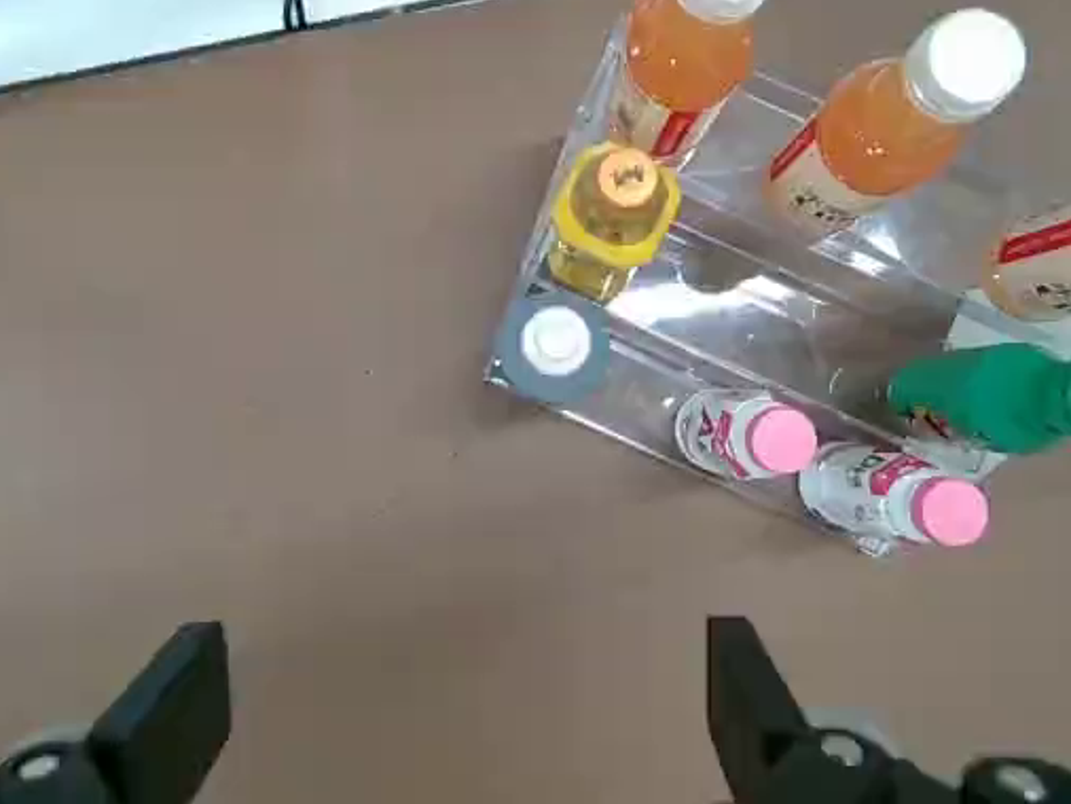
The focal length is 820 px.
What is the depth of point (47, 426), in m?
0.690
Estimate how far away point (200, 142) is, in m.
0.709
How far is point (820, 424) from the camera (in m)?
0.645
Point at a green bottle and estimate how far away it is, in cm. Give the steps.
Location: (1012, 398)
Edges: (1032, 348), (1032, 451)
Span in pixels = 451 - 348 = 103 px
True span ≈ 5.8 cm
Depth = focal length * true span / span in pixels = 820 * 5.8 / 103 = 46.2 cm
